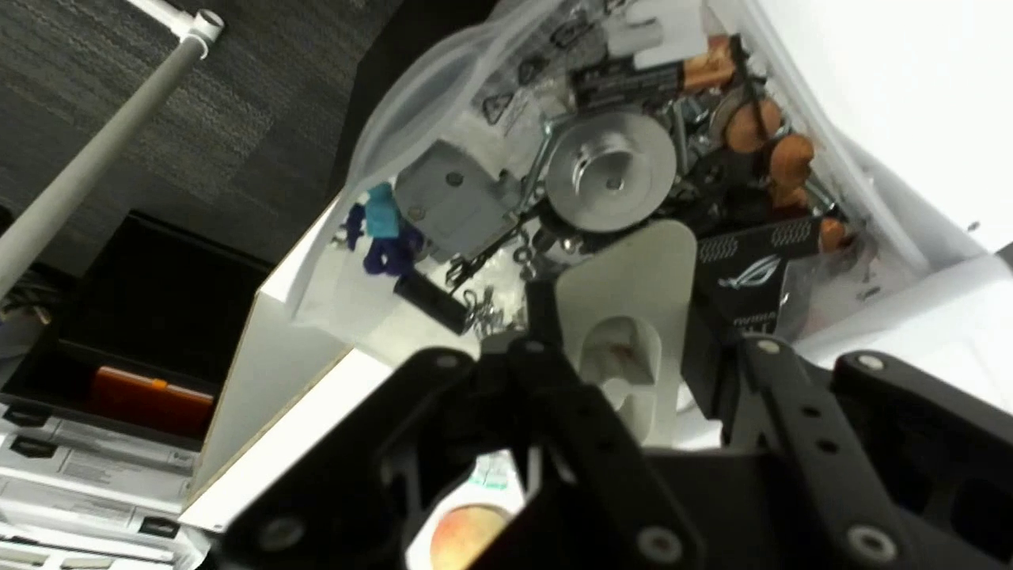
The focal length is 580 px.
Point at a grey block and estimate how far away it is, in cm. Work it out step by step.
Pixel: (455, 198)
Endpoints: (420, 230), (487, 172)
Size in pixels = √((487 − 420)² + (230 − 172)²) = 89 px
Real size ≈ 3.0 cm
Distance = focal length × real size ÷ size in pixels = 580 × 3.0 ÷ 89 = 19.6 cm
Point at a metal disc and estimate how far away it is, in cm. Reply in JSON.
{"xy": [612, 172], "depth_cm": 19.0}
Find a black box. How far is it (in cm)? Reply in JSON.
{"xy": [747, 273], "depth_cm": 21.6}
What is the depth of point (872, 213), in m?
0.173
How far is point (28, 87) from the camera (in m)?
1.011
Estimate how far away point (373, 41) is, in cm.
102.3
